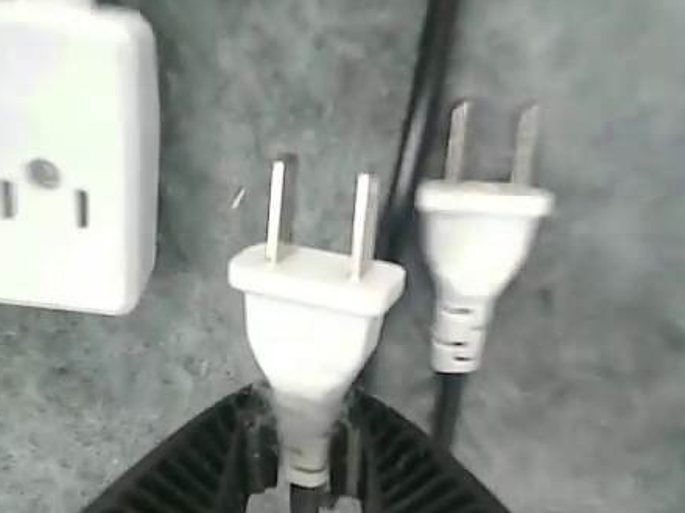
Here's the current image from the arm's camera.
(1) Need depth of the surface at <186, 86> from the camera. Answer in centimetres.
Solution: 12.9 cm
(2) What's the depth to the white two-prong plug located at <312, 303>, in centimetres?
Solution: 11.3 cm
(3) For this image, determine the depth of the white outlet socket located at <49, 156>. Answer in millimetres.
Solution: 113 mm
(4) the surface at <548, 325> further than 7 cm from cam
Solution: yes
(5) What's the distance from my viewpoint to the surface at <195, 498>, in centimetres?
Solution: 9.8 cm
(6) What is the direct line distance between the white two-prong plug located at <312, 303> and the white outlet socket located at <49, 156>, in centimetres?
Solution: 4.7 cm
